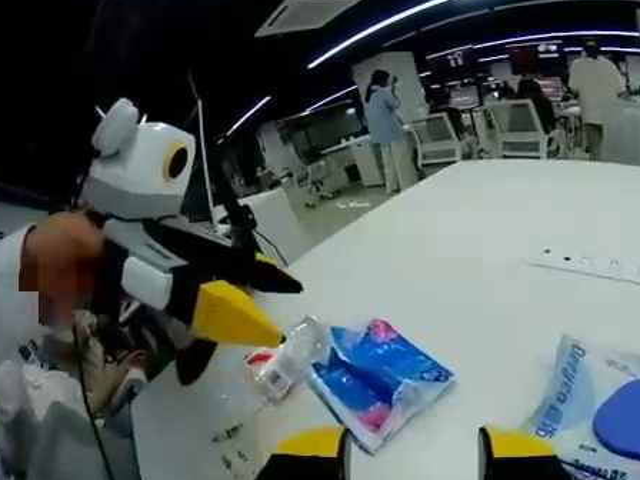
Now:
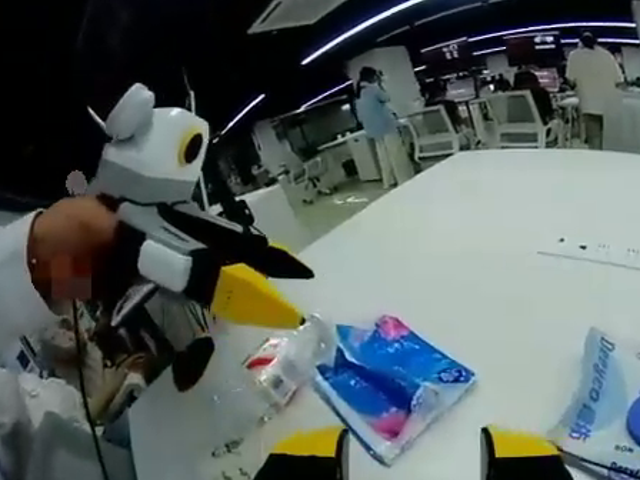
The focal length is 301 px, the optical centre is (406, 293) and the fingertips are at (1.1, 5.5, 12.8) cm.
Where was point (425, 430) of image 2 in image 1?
[406, 424]
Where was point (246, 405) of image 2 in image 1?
[245, 398]
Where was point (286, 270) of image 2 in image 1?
[275, 284]
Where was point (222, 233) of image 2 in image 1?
[208, 247]
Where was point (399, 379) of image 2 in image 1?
[385, 377]
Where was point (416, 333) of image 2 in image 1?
[404, 336]
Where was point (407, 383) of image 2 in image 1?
[392, 381]
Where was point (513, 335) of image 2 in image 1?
[492, 339]
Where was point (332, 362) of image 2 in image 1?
[326, 360]
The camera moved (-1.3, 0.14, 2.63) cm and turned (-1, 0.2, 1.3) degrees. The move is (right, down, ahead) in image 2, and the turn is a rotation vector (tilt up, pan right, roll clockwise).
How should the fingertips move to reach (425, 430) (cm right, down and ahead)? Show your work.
Same point in image 1: (406, 424)
Lens distortion: too large to triangulate
Depth by eye ≈ 21.9 cm
Right of the camera ≈ 1.5 cm
Down from the camera ≈ 10.7 cm
Offset = (right, down, depth) − fingertips = (1.5, 10.7, 21.9) − (1.1, 5.5, 12.8) = (0.4, 5.2, 9.1) cm
Would the fingertips close on that exact spot? no
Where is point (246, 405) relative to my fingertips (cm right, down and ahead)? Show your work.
Same point in image 1: (245, 398)
Lens distortion: too large to triangulate
Depth by eye ≈ 24.3 cm
Right of the camera ≈ -15.3 cm
Down from the camera ≈ 10.6 cm
Offset = (right, down, depth) − fingertips = (-15.3, 10.6, 24.3) − (1.1, 5.5, 12.8) = (-16.4, 5.1, 11.5) cm
Would the fingertips close on that exact spot? no
